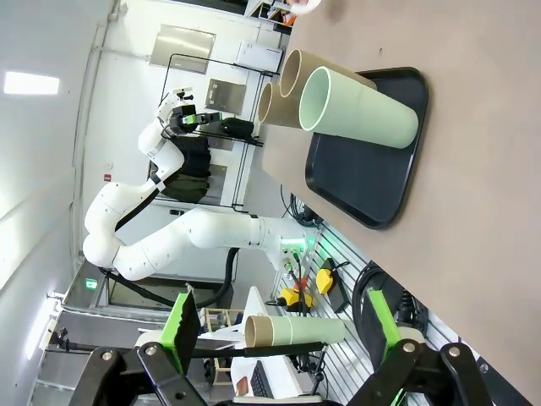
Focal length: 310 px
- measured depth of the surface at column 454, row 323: 30.4 centimetres
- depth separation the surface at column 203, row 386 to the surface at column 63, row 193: 54.8 centimetres
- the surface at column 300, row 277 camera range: 93.1 centimetres
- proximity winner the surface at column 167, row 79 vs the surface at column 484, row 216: the surface at column 484, row 216
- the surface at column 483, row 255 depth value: 28.5 centimetres
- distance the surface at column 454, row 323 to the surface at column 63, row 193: 433.3 centimetres
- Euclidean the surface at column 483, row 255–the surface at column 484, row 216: 4.4 centimetres
